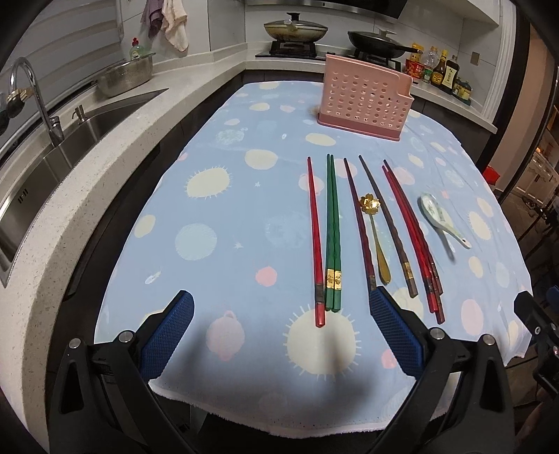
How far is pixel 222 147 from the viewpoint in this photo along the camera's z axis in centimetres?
32.6

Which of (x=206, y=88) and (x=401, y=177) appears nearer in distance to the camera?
(x=401, y=177)

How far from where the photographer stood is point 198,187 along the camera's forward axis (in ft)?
0.88

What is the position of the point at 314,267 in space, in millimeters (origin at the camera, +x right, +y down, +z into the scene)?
(33, 40, 204)

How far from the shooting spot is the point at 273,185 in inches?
10.76

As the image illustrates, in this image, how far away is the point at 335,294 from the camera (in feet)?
0.60

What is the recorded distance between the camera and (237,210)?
246 mm

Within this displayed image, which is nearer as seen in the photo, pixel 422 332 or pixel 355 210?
pixel 422 332

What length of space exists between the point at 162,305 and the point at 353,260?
0.20 metres

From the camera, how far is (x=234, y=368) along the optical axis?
0.14 metres

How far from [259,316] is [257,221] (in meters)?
0.10

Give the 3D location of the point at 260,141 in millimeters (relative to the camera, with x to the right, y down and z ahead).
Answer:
(-32, -142, 339)

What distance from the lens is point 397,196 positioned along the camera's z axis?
27.1 cm

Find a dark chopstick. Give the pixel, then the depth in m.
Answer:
(361, 227), 0.234 m

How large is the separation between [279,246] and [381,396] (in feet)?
0.58

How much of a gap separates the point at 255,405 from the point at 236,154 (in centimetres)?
31.8

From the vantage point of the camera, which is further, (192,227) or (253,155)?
(253,155)

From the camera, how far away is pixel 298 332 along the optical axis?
164mm
